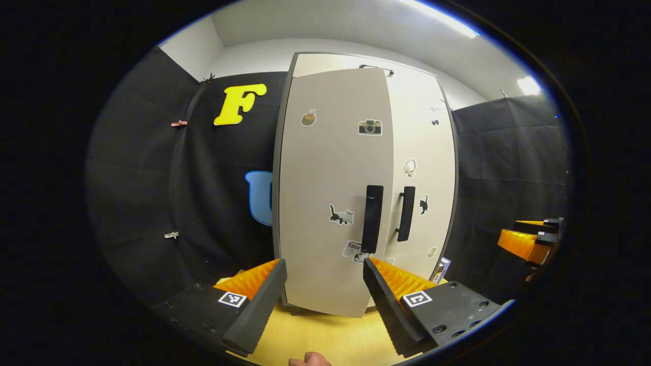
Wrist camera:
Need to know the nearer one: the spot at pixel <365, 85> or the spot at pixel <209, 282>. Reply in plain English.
Should be the spot at pixel <365, 85>.

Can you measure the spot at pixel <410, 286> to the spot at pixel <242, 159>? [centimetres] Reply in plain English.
They're about 90.7 cm apart.

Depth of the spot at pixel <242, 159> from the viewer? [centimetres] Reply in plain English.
79.8 cm, roughly.

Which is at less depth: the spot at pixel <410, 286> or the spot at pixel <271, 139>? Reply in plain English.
The spot at pixel <410, 286> is closer to the camera.

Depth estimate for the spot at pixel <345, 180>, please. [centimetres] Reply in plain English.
Roughly 32.4 cm.

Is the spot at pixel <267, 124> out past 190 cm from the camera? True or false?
False

